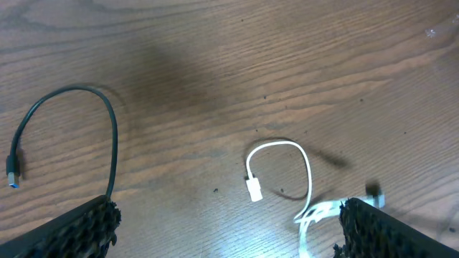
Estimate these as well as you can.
**Question:** Tell me whether the jaws would still fall short of the plug at pixel (252, 182) once pushed 30 centimetres along their axis.
**Answer:** no

**Question:** The gripper must shift which way to line up with the plug at pixel (252, 182), left or right? Tell me briefly.
**Answer:** Confirmed: right.

